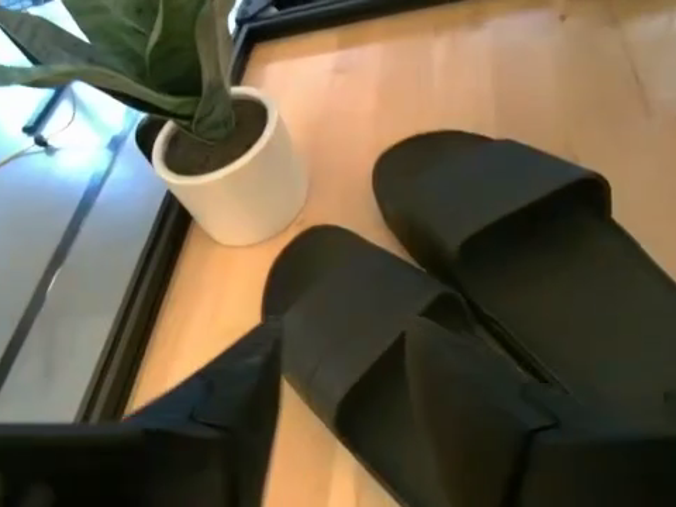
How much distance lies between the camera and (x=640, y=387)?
0.690ft

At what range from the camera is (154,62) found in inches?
8.72

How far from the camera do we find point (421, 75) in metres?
0.403

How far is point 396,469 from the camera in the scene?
0.689 ft

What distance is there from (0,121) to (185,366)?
3.040 m

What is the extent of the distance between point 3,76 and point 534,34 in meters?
0.388

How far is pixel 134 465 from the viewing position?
3.4 centimetres

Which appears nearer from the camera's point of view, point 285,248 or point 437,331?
point 437,331

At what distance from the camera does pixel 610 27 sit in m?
0.375

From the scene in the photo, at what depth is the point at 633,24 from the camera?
1.215 ft

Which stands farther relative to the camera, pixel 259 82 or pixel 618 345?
pixel 259 82

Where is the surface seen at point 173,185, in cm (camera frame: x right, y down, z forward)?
(-11.1, -4.6, 30.0)

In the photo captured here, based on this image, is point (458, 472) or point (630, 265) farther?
point (630, 265)

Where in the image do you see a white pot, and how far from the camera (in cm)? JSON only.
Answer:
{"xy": [228, 168], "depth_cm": 28.9}

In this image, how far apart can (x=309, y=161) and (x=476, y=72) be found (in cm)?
15.7

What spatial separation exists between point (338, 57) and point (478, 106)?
0.535ft

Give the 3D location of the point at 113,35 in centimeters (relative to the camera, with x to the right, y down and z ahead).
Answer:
(-11.0, -10.7, 21.6)

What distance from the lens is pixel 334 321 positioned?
0.753 feet
